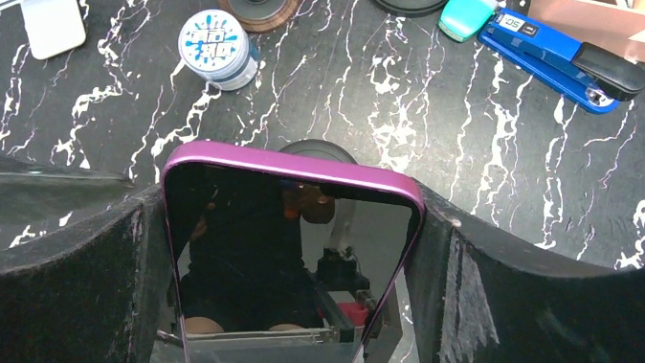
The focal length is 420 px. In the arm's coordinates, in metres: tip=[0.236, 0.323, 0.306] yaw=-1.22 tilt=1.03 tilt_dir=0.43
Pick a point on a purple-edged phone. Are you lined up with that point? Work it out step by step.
Purple-edged phone: at (293, 259)
Going straight down, the gripper lands at: (289, 186)
Gap right in the picture ≈ 0.005 m
Gap up in the picture ≈ -0.022 m
Picture right, in the arm's axes = (cos(yaw), sin(yaw)) = (cos(-1.22), sin(-1.22)) = (0.344, -0.939)
Picture up, in the arm's axes = (-sin(yaw), cos(yaw)) = (0.939, 0.344)
Move = gap right * picture right + gap up * picture up = 0.005 * (0.344, -0.939) + (-0.022) * (0.939, 0.344) = (-0.019, -0.012) m
Goal = tip + move = (0.236, 0.323) + (-0.019, -0.012) = (0.217, 0.311) m
Distance to move = sqrt((-0.019)^2 + (-0.012)^2) = 0.022 m
Lined up (within 0.02 m)? 0.022 >= 0.02, so no
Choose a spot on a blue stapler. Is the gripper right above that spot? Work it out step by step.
Blue stapler: at (556, 61)
Going straight down, the gripper lands at: (289, 186)
Gap right in the picture ≈ 0.216 m
Gap up in the picture ≈ 0.123 m
Picture right, in the arm's axes = (cos(yaw), sin(yaw)) = (cos(-1.22), sin(-1.22)) = (0.344, -0.939)
Picture up, in the arm's axes = (-sin(yaw), cos(yaw)) = (0.939, 0.344)
Move = gap right * picture right + gap up * picture up = 0.216 * (0.344, -0.939) + 0.123 * (0.939, 0.344) = (0.190, -0.161) m
Goal = tip + move = (0.236, 0.323) + (0.190, -0.161) = (0.426, 0.162) m
Distance to move = sqrt(0.190^2 + (-0.161)^2) = 0.249 m
Lined up (within 0.02 m)? 0.249 >= 0.02, so no
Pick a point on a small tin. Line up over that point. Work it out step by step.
Small tin: at (214, 47)
Going straight down, the gripper lands at: (289, 186)
Gap right in the picture ≈ -0.107 m
Gap up in the picture ≈ 0.137 m
Picture right, in the arm's axes = (cos(yaw), sin(yaw)) = (cos(-1.22), sin(-1.22)) = (0.344, -0.939)
Picture up, in the arm's axes = (-sin(yaw), cos(yaw)) = (0.939, 0.344)
Move = gap right * picture right + gap up * picture up = -0.107 * (0.344, -0.939) + 0.137 * (0.939, 0.344) = (0.092, 0.148) m
Goal = tip + move = (0.236, 0.323) + (0.092, 0.148) = (0.328, 0.471) m
Distance to move = sqrt(0.092^2 + 0.148^2) = 0.174 m
Lined up already (within 0.02 m)? 0.174 >= 0.02, so no
